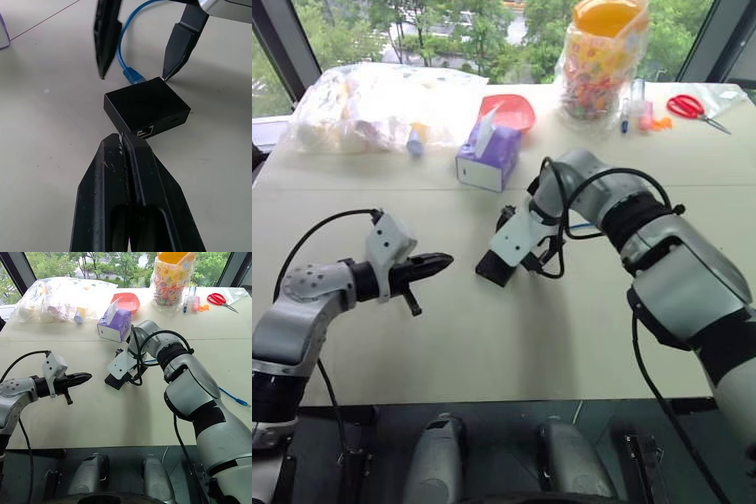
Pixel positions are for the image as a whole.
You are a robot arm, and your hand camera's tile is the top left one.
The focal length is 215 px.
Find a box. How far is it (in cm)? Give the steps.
Location: (147, 107)
Edges: (111, 120), (180, 98)
Size in pixels = √((180 - 111)² + (120 - 98)²) = 72 px
True size ≈ 5.7 cm
Distance from the camera = focal length × true size / size in pixels = 215 × 5.7 / 72 = 17.0 cm
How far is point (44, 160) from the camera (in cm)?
14.7
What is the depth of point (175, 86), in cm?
18.9
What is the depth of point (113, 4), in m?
0.130
